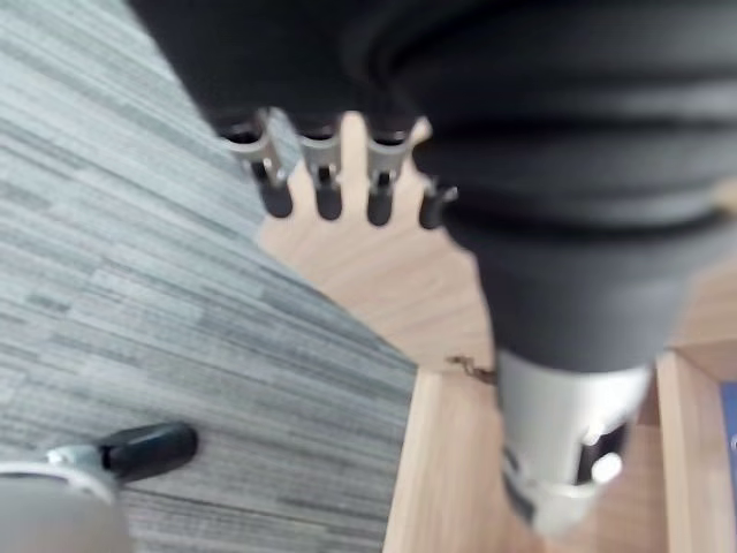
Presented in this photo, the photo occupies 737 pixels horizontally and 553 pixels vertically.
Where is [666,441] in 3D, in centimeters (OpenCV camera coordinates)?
(29.5, 16.1, 35.3)

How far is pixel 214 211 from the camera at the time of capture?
2.113 ft

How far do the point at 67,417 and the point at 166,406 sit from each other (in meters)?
0.115

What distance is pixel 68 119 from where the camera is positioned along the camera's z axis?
56.7 cm

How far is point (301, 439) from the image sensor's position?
1.997 ft

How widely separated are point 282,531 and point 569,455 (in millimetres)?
614

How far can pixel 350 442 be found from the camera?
65.1cm

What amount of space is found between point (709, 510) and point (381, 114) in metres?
0.488

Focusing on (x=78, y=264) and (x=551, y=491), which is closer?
(x=551, y=491)

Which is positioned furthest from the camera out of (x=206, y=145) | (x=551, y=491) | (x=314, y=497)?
(x=206, y=145)

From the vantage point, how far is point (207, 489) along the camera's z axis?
521mm

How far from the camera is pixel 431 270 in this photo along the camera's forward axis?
1.442 feet

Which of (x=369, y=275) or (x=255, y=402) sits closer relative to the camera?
(x=369, y=275)

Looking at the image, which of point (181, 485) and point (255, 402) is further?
point (255, 402)

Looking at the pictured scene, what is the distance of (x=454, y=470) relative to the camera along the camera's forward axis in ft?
2.183

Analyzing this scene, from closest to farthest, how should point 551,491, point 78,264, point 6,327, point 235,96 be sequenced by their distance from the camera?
point 235,96
point 551,491
point 6,327
point 78,264

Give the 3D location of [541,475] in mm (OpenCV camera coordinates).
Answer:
(49, 57, 104)

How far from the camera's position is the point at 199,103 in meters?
0.070

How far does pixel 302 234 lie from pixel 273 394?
0.952 ft

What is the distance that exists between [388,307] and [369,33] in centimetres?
52.3

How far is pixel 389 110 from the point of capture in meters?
0.063

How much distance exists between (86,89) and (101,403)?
20.66 inches

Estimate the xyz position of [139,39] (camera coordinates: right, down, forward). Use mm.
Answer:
(-455, -469, 667)
